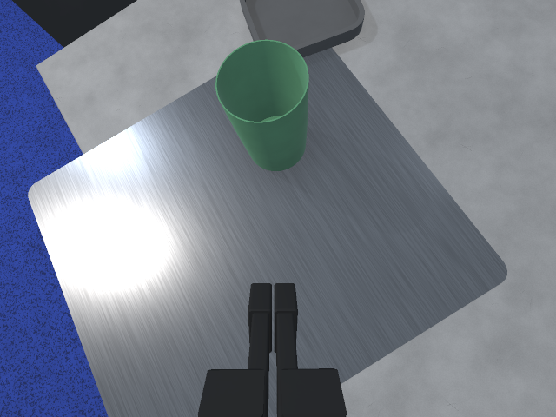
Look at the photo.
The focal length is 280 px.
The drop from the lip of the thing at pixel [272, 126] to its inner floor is 0.101m.
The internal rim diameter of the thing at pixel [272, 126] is 0.066m.
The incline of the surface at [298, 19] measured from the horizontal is 0 deg.
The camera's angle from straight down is 14 deg.
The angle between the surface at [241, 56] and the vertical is 0 deg.
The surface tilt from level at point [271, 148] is 89 deg.
